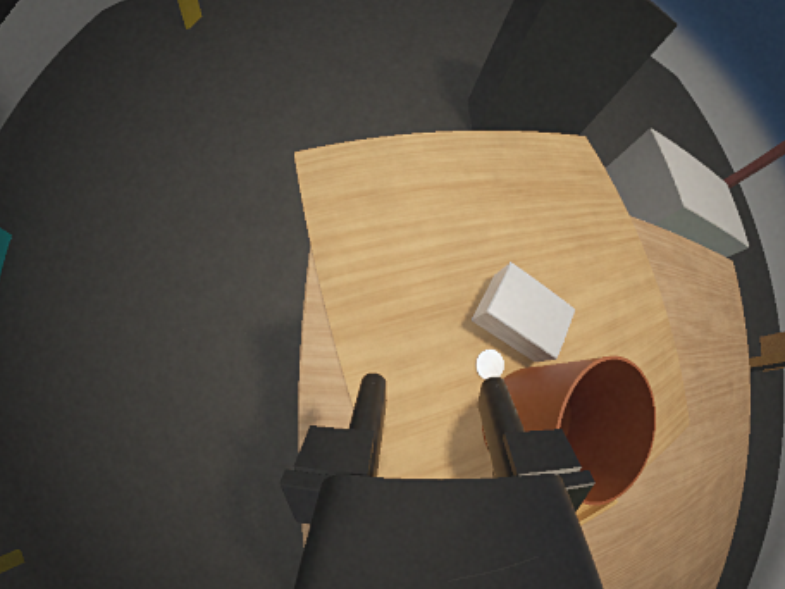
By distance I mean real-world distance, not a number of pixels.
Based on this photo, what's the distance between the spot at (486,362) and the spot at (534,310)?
5.8 centimeters

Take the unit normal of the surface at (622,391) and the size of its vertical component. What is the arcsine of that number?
0°

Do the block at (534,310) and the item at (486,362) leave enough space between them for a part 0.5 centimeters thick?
yes

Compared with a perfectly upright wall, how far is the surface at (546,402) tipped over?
0°

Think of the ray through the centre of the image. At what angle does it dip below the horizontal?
73°

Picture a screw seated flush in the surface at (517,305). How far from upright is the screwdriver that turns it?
0°

